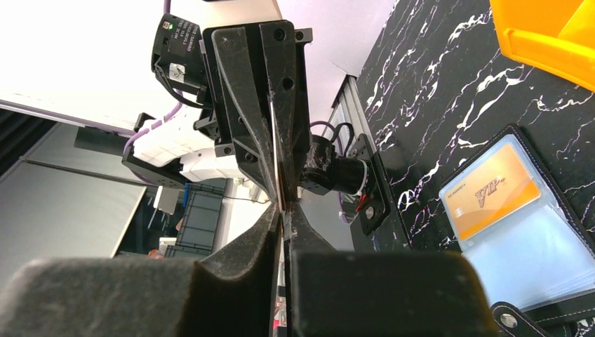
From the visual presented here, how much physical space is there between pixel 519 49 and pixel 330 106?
0.579 metres

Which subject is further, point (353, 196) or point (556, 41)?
point (353, 196)

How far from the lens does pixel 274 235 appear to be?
0.098 m

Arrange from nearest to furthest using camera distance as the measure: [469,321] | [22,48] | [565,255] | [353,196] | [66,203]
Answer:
[469,321], [565,255], [353,196], [22,48], [66,203]

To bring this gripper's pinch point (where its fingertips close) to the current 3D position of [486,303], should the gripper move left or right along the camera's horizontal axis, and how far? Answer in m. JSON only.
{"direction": "right", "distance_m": 0.028}

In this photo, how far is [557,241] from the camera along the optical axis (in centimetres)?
21.3

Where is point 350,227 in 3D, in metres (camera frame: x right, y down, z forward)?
(0.095, 0.101, 0.554)

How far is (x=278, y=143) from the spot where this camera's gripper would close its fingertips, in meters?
0.048

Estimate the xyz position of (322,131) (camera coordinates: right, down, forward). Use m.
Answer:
(0.066, -0.109, 0.832)

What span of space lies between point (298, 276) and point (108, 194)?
3.470 meters

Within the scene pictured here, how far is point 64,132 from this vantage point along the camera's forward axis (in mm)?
3156

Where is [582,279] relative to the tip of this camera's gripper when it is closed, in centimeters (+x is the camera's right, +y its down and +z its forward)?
(19.2, 5.2, 4.6)

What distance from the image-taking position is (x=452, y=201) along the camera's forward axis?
314mm

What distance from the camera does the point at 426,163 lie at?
38.5 centimetres

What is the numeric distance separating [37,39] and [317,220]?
2.490 ft

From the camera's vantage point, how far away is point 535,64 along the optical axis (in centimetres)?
23.5

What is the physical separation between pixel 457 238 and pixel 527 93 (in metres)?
0.148

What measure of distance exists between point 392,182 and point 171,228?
299.5 cm

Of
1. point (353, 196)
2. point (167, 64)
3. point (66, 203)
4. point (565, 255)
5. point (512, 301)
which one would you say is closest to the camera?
point (565, 255)

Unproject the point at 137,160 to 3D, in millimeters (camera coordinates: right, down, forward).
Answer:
(-259, -18, 488)

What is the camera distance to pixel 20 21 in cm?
65.5

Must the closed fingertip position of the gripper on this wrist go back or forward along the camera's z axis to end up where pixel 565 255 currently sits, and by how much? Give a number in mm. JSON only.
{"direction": "forward", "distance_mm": 57}

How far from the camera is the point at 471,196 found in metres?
0.292

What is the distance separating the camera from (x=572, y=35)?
0.240 m

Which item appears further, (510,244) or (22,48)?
(22,48)

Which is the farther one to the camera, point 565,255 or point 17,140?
point 17,140

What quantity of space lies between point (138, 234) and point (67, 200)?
0.711 meters
